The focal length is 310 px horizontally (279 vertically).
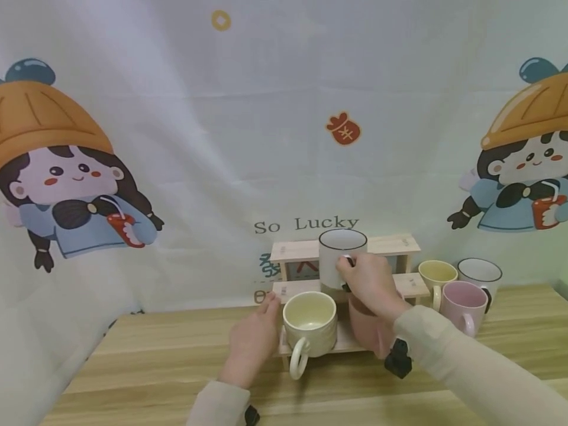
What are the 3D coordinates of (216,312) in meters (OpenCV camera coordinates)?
(-0.153, 0.255, 0.737)

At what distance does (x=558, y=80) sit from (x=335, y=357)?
630mm

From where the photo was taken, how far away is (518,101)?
448 mm

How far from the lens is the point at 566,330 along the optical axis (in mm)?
520

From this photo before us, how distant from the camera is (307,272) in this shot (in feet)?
2.279

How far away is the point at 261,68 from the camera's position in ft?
1.550

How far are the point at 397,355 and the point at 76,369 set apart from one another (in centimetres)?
59.5

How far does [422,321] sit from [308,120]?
378mm

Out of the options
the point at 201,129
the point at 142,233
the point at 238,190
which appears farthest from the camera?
the point at 142,233

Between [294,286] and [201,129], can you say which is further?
[294,286]

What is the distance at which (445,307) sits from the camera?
55.5 centimetres

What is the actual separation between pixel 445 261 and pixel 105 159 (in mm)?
694

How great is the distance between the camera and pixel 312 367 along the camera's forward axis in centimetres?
54.8

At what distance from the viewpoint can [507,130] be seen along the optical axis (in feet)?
1.559

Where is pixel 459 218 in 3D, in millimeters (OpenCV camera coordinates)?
(357, 14, 580)

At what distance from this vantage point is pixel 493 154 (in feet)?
1.634

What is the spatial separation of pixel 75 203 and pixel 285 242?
1.298 ft

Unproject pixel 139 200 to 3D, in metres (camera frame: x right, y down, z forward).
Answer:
(-0.261, -0.026, 0.604)

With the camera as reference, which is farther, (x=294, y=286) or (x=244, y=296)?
(x=244, y=296)

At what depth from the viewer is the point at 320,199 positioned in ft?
1.955

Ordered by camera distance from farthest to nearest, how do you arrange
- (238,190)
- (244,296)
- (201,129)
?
(244,296) > (238,190) > (201,129)

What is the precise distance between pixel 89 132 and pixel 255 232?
0.329 m
